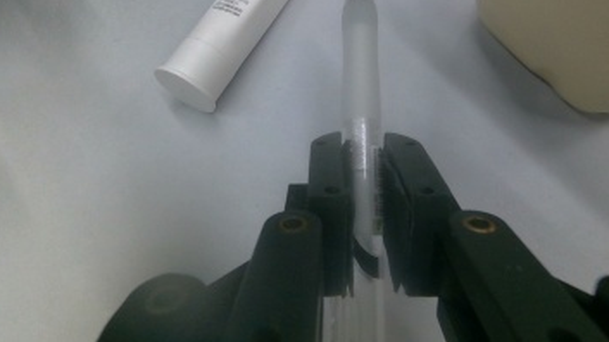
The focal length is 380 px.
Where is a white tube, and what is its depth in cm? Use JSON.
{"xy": [195, 75], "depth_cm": 14.1}
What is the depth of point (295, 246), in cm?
6.2
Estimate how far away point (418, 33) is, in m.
0.170
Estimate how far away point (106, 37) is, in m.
0.181
